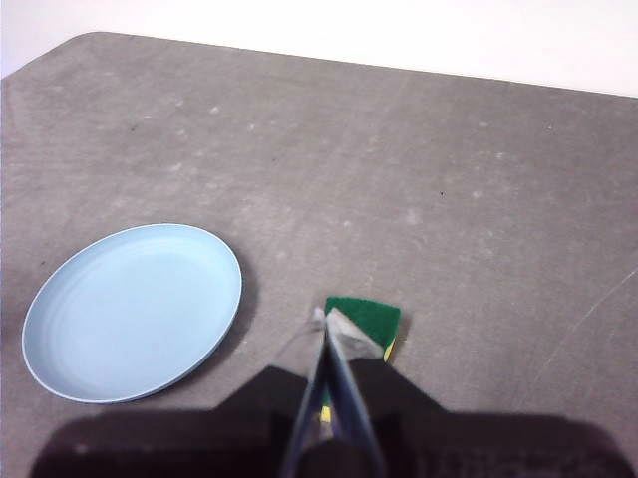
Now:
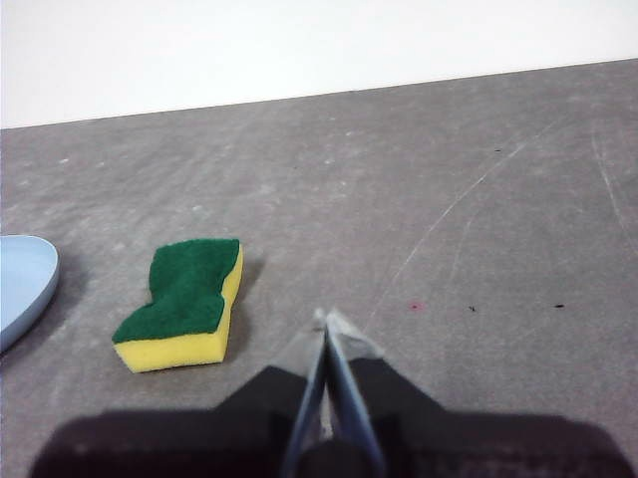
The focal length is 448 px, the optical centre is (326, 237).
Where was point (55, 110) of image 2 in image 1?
[199, 30]
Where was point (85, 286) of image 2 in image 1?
[257, 297]
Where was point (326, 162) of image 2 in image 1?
[474, 195]
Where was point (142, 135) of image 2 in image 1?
[286, 92]
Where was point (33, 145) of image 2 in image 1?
[180, 75]
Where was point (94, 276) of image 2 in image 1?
[263, 286]
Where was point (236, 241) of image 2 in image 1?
[396, 308]
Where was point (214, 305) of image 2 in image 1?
hidden
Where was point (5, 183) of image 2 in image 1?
[163, 128]
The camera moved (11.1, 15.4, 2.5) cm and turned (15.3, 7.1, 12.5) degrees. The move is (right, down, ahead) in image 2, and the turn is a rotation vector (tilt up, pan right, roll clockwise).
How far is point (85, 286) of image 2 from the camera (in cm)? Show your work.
Match in image 1: (257, 297)
Lens distortion: small
Without the rotation = (257, 297) rotated by (-15.3, -7.1, -12.5) degrees = (221, 451)
Shift in y = 451 − 286 = 165 px
Pixels from centre = 451 − 237 = 214 px
Depth = (focal length × move down − pixels from centre × move ahead) ÷ shift = (448 × 15.4 − 214 × 2.5) ÷ 165 = (6899.2 − 535) ÷ 165 = 6364.2 ÷ 165 = 38.6 cm
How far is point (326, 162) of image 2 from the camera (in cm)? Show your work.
Match in image 1: (474, 195)
Lens distortion: small
Without the rotation = (474, 195) rotated by (-15.3, -7.1, -12.5) degrees = (416, 290)
Shift in y = 290 − 162 = 128 px
Pixels from centre = 290 − 237 = 53 px
Depth = (focal length × move down − pixels from centre × move ahead) ÷ shift = (448 × 15.4 − 53 × 2.5) ÷ 128 = (6899.2 − 132.5) ÷ 128 = 6766.7 ÷ 128 = 52.9 cm
